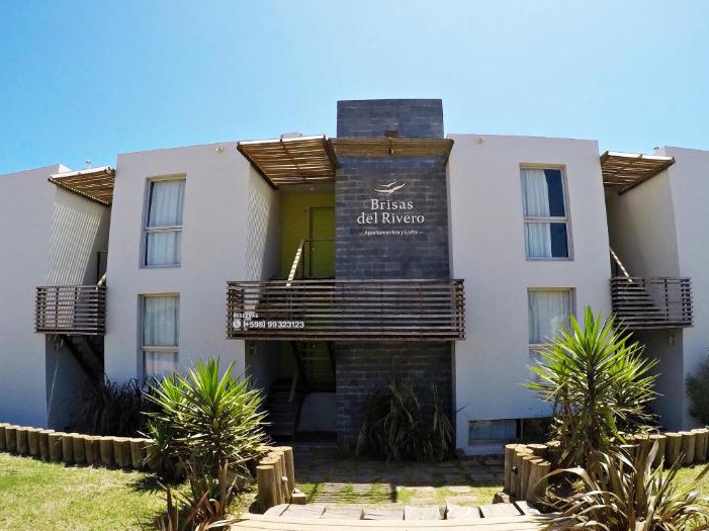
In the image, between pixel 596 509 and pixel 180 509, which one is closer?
pixel 596 509

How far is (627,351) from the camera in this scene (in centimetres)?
557

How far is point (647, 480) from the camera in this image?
12.9 feet

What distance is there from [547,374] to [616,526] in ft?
8.25

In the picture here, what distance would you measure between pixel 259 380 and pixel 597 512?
8.56 metres

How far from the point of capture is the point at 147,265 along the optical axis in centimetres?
1167

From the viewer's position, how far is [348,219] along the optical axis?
1069 centimetres

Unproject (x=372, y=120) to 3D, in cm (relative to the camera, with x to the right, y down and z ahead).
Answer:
(54, -371, 1165)

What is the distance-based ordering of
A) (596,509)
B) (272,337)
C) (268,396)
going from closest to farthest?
(596,509) < (272,337) < (268,396)

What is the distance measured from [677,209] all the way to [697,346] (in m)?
3.37

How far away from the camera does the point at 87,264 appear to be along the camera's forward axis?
1367cm

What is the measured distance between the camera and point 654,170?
10.7m

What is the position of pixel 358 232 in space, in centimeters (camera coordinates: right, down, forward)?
(15, -77, 1062)

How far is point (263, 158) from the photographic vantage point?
35.8 feet

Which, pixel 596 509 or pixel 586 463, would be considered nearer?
pixel 596 509

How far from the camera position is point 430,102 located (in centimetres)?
1157

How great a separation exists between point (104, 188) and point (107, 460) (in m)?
8.17

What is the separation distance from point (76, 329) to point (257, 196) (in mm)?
5607

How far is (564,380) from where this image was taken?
223 inches

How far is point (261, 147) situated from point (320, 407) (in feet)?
22.4

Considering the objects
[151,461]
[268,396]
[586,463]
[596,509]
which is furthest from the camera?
[268,396]

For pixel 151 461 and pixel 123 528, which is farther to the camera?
pixel 151 461

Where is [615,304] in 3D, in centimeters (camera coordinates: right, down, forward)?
(613, 93, 966)
